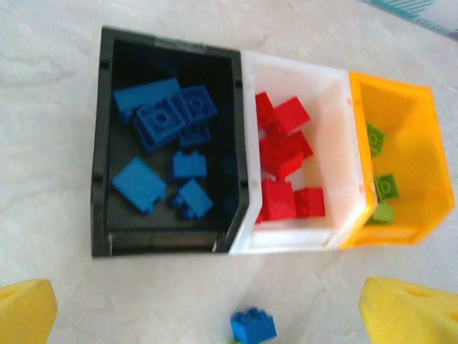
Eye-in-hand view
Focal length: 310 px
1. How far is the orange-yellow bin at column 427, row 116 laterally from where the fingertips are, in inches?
10.0 in to the right
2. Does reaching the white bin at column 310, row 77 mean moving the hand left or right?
right
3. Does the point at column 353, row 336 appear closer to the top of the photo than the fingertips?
no
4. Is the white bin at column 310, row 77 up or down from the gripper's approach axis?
up
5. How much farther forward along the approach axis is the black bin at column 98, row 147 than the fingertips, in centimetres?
~13.7 cm
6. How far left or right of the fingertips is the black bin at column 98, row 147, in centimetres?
7.6 cm to the left
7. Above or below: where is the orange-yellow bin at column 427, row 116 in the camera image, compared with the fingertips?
above
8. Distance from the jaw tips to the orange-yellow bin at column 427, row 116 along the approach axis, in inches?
~10.7 in
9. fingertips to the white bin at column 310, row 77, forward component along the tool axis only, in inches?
~9.9 in
